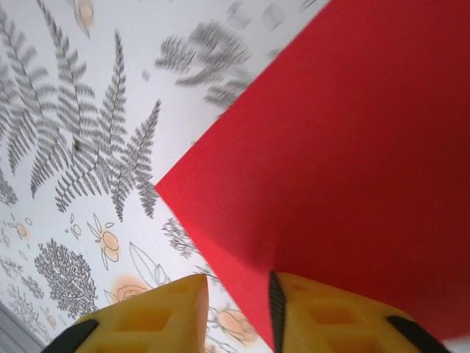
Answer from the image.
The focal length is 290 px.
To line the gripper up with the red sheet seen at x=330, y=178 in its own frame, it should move 3 centimeters right and 4 centimeters up.
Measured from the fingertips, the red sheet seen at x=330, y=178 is 4 centimeters away.
